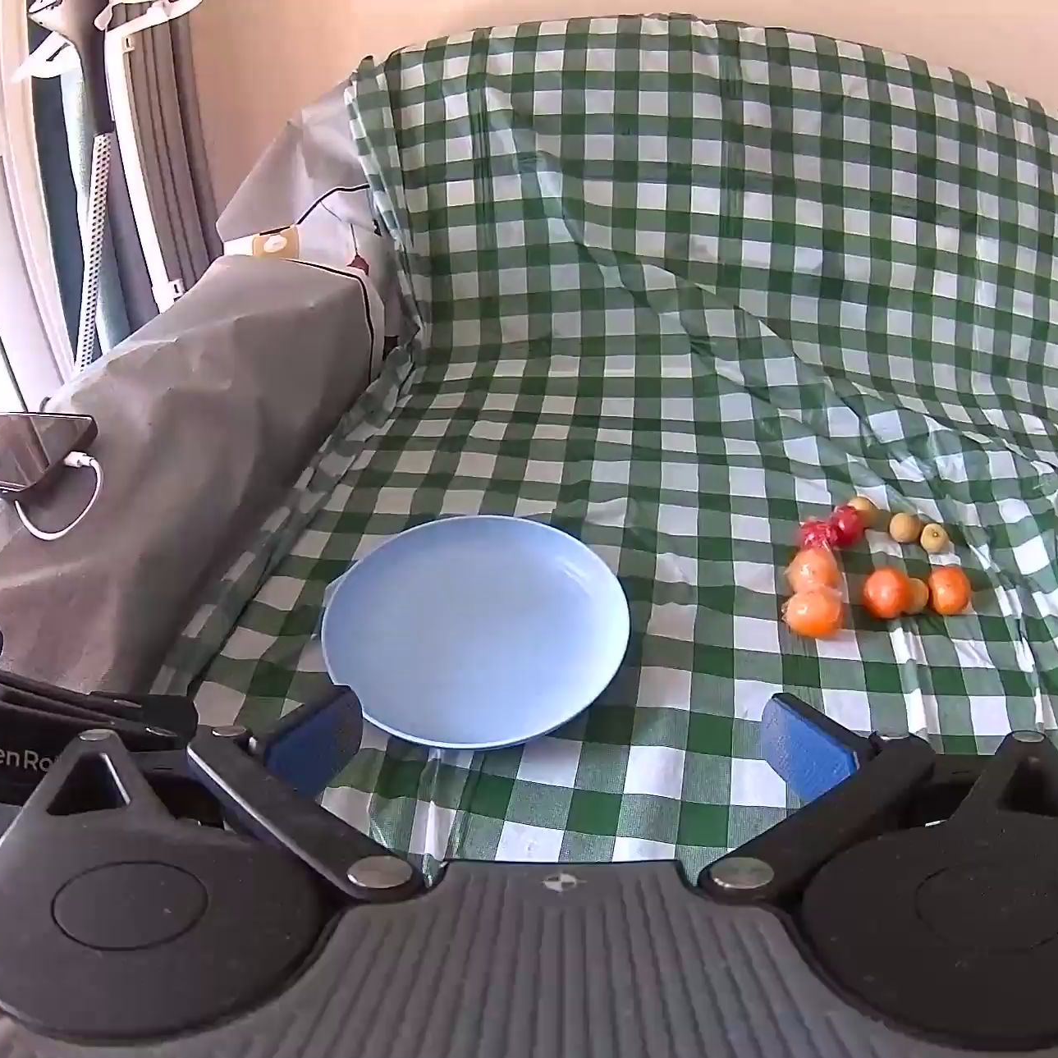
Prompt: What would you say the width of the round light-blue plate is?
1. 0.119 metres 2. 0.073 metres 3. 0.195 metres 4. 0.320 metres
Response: 3. 0.195 metres

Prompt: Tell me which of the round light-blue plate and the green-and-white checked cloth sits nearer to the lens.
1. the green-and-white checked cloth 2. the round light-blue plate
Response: 2. the round light-blue plate

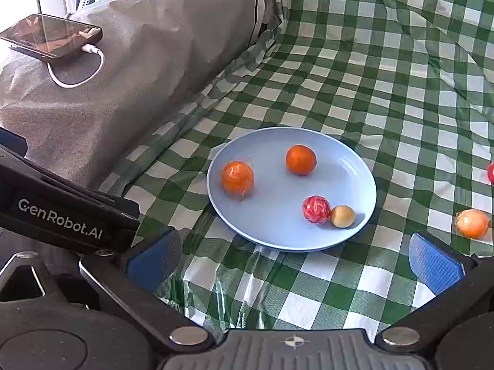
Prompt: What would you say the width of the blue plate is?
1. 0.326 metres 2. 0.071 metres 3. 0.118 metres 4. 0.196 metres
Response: 4. 0.196 metres

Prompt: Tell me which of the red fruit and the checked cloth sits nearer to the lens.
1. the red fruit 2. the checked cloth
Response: 1. the red fruit

